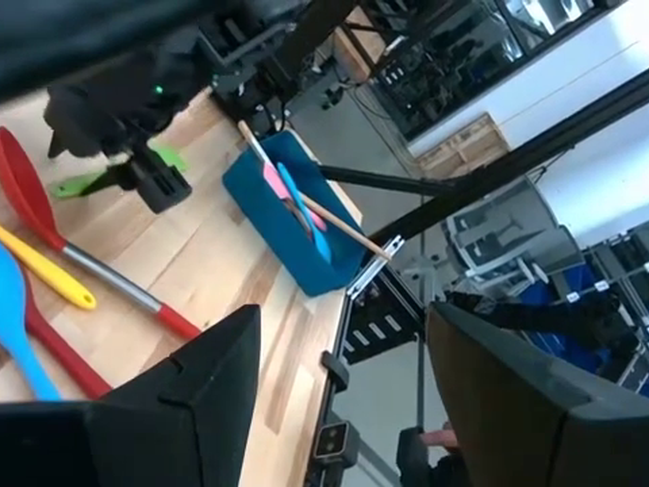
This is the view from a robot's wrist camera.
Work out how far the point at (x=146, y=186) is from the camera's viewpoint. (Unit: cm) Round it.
Around 39 cm
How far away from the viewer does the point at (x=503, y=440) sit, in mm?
Around 74 mm
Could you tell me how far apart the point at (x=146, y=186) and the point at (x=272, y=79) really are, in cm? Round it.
Around 42 cm
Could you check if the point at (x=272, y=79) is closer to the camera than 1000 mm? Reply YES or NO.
YES
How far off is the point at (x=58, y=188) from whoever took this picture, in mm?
Around 424 mm
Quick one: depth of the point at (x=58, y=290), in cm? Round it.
Around 37 cm
